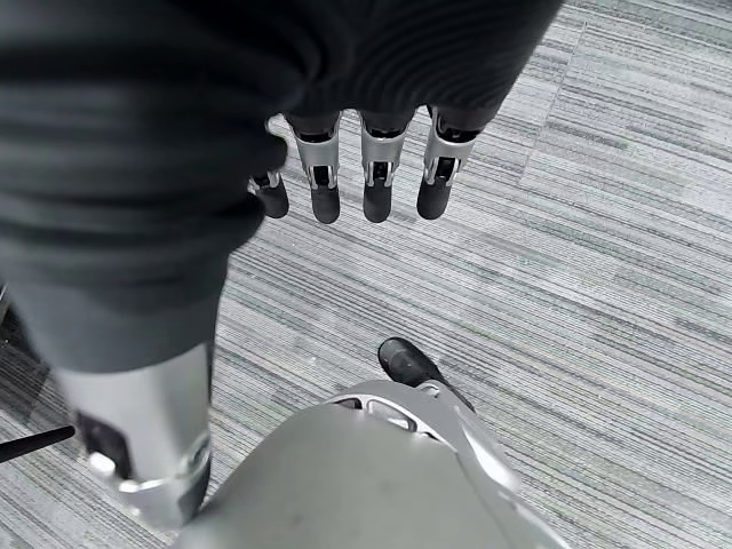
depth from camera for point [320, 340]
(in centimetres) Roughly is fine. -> 61 centimetres or so.
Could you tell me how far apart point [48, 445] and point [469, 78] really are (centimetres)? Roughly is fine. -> Roughly 85 centimetres in a straight line.
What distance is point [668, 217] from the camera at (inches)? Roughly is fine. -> Point [668, 217] sits about 21 inches away.
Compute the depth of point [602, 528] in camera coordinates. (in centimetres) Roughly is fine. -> 51 centimetres from the camera.
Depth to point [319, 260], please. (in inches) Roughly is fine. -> That's 24 inches.
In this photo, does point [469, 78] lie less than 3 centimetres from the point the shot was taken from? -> No.
